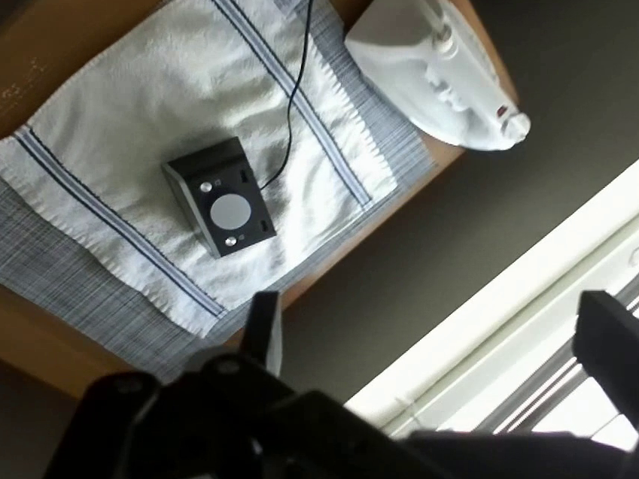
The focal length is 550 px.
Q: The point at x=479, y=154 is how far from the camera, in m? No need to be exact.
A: 0.71 meters from the camera.
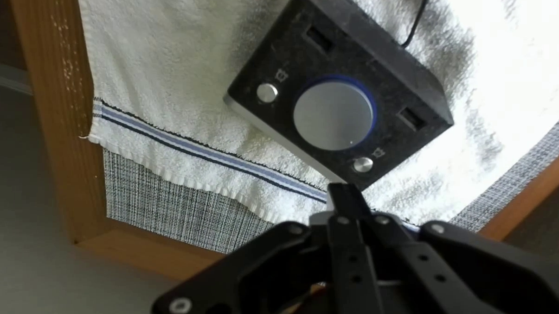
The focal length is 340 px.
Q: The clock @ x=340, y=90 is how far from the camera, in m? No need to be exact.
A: 0.16 meters from the camera.
